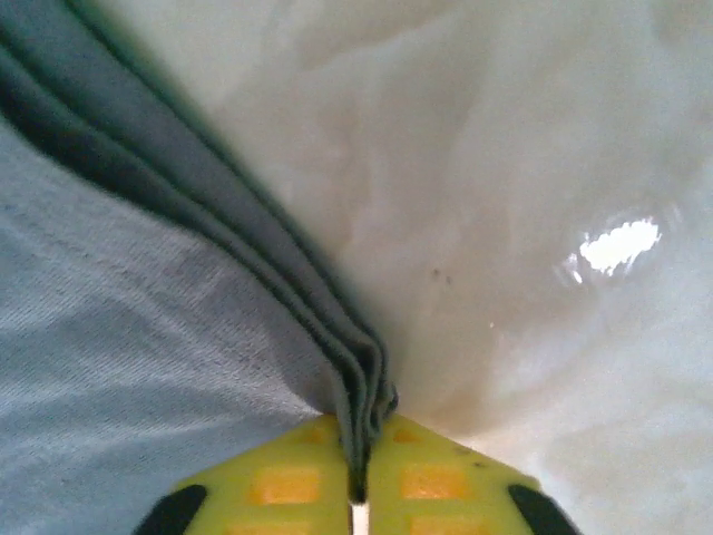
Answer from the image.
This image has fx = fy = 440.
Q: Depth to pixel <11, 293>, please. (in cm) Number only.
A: 8.1
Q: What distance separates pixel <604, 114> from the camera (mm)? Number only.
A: 61
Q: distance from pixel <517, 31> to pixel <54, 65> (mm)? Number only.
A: 68
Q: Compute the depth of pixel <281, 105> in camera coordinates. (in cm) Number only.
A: 6.6
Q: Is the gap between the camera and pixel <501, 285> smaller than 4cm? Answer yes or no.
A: no
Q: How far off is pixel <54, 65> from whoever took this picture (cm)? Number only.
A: 6.6
